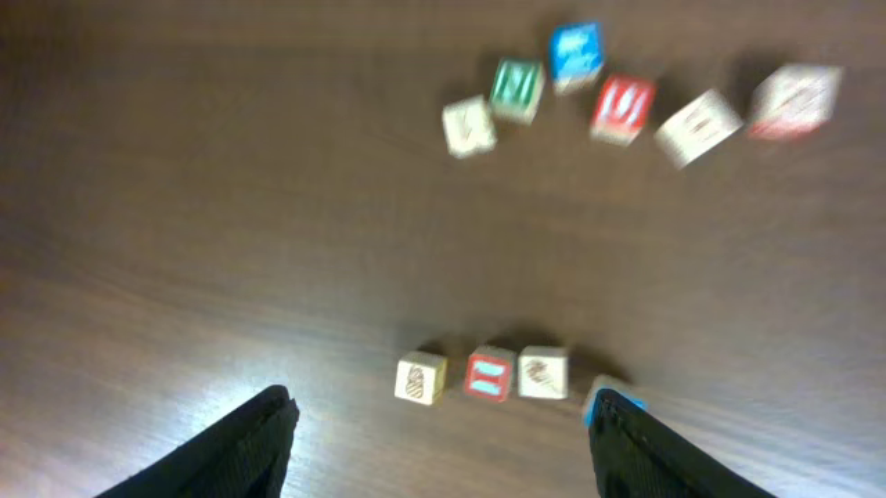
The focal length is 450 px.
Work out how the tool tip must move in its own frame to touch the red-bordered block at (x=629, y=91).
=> Reaching the red-bordered block at (x=629, y=91) means the fingers travel 12.5 cm to the right, 4.2 cm up and 24.3 cm forward.
